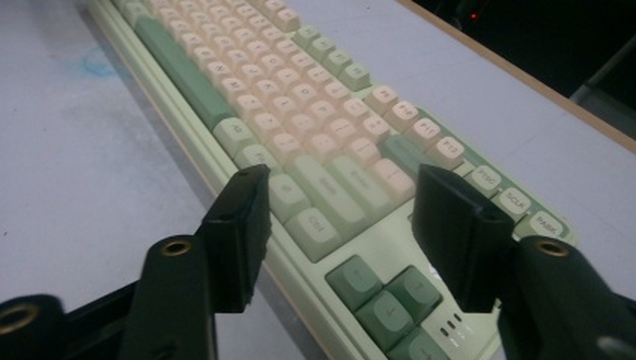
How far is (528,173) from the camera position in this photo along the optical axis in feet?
0.881

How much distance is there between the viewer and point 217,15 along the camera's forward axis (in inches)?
10.00

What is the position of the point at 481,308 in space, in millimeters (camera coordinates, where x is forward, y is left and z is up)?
(79, -40, -31)

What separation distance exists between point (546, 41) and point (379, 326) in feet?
5.814

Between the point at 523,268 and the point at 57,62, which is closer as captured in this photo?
the point at 523,268

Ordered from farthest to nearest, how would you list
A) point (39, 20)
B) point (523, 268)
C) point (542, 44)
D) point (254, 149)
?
point (542, 44), point (39, 20), point (254, 149), point (523, 268)

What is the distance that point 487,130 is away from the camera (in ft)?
0.979

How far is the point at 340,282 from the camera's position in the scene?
5.39 inches

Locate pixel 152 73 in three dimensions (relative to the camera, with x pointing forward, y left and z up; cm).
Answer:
(20.6, 10.5, 6.8)

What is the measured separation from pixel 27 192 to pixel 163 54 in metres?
0.108

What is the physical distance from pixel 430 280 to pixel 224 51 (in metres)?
0.194

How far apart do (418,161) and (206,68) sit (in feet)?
0.472

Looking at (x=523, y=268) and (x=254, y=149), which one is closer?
(x=523, y=268)

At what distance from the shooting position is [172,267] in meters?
0.063

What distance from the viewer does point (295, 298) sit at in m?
0.142

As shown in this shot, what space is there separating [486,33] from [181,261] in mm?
2006

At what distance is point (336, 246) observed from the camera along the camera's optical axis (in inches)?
5.90

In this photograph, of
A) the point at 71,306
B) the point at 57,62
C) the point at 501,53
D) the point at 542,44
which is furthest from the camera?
the point at 501,53

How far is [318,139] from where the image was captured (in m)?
0.185

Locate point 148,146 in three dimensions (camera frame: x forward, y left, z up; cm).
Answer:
(19.1, 10.0, 1.9)

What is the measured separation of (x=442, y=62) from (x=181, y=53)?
0.285m

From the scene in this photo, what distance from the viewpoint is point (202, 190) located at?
18.0cm

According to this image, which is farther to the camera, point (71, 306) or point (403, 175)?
point (403, 175)
